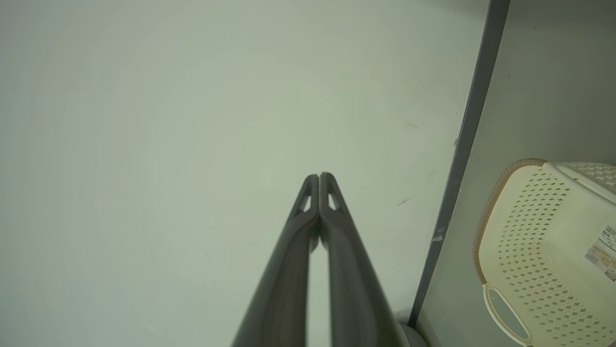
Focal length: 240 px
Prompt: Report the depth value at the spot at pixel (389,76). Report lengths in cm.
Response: 52.3 cm

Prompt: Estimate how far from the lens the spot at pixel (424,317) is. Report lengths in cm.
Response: 105.8 cm

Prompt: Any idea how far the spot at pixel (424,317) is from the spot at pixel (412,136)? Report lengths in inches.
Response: 35.7 in

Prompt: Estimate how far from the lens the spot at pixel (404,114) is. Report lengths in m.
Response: 0.580 m

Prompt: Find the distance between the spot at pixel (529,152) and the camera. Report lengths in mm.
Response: 476 mm

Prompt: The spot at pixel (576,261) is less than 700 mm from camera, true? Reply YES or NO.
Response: YES

